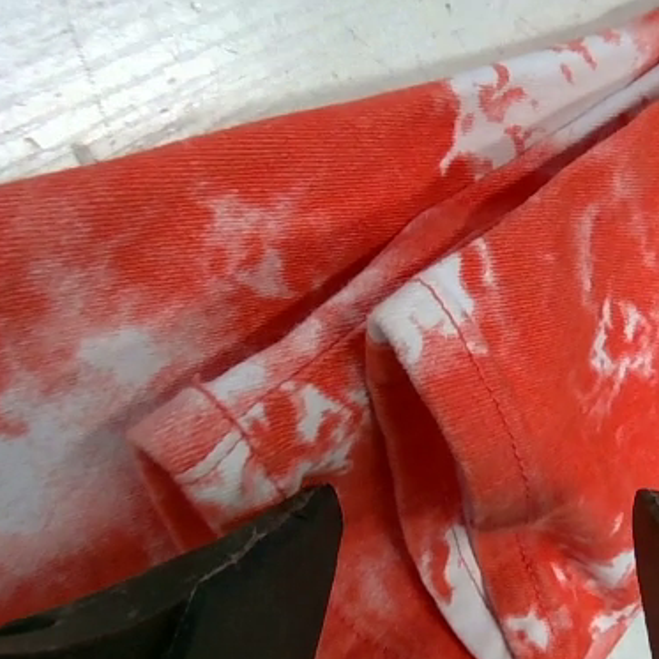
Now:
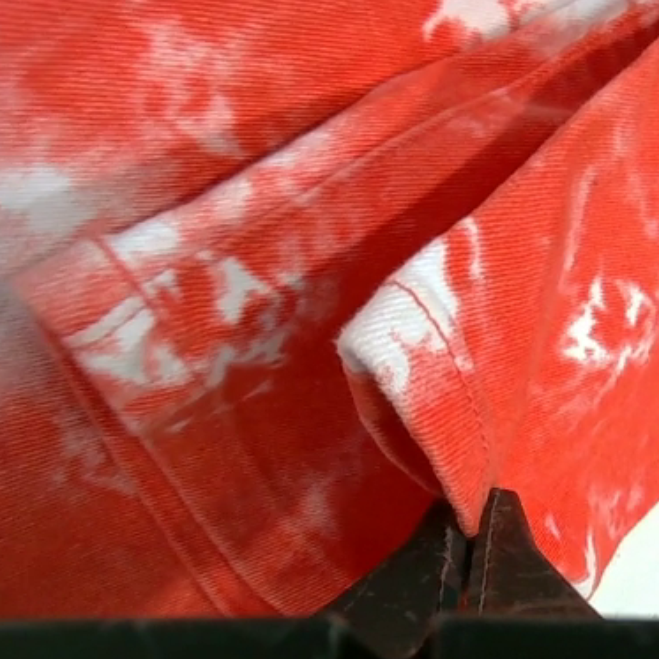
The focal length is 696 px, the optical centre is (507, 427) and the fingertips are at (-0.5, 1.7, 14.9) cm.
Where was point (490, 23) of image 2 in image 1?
[498, 151]
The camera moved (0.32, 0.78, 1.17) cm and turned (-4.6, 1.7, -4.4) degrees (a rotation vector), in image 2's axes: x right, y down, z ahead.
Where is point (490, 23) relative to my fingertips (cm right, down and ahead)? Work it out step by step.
In image 1: (498, 151)
Lens distortion: small
Corrected for the turn = (498, 151) rotated by (4.6, -1.7, 4.4) degrees = (501, 83)
Shift in y = 83 - 23 = 60 px
Pixels from centre = 83 - 427 = -344 px
Depth = (focal length * move down - pixels from centre * move ahead) / shift = (696 * 0.78 - (-344) * 1.17) / 60 = (542.88 - (-402.48)) / 60 = 945.36 / 60 = 15.8 cm
Right of the camera = (x - centre x) * depth / focal length = (490 - 507) * 15.8 / 696 = -0.4 cm
Down from the camera = (y - centre y) * depth / focal length = (23 - 427) * 15.8 / 696 = -9.2 cm
Offset = (right, down, depth) - fingertips = (-0.4, -9.2, 15.8) - (-0.5, 1.7, 14.9) = (0.1, -10.9, 0.9) cm
Between the fingers? no
